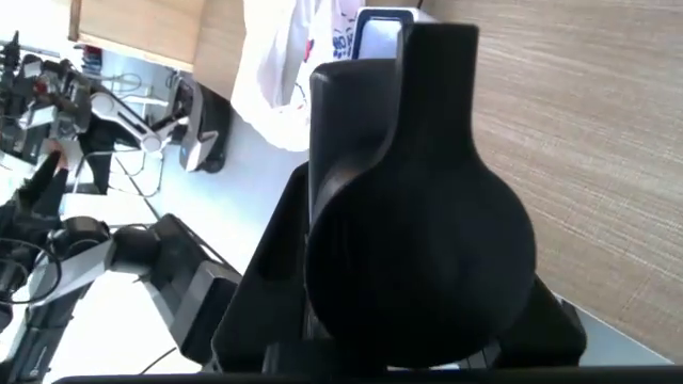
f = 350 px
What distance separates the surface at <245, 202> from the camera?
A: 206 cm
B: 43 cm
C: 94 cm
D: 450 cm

A

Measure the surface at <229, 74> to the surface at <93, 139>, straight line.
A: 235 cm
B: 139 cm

A

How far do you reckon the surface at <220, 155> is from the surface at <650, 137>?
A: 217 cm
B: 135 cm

A

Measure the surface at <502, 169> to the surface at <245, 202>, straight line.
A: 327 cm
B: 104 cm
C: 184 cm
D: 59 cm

C

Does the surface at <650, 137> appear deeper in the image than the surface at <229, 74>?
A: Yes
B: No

B

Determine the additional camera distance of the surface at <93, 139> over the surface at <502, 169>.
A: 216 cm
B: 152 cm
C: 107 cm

A

